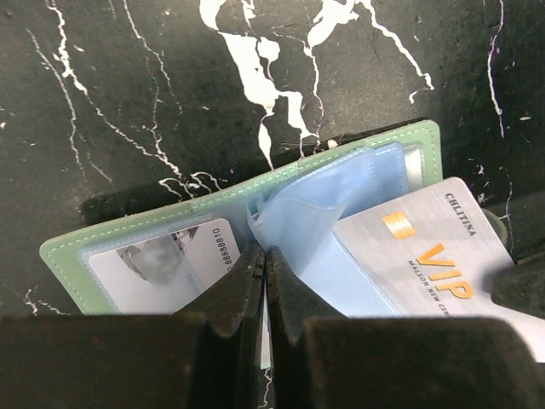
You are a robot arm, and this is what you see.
How far into the scene is point (383, 163), counting from the camera? (in centimeters)
Answer:
14.4 centimetres
What's the depth of point (241, 118) in this frame? (in centimeters)
Answer:
14.0 centimetres
Which one's nearer, point (351, 25) or point (61, 348)?
Answer:
Point (61, 348)
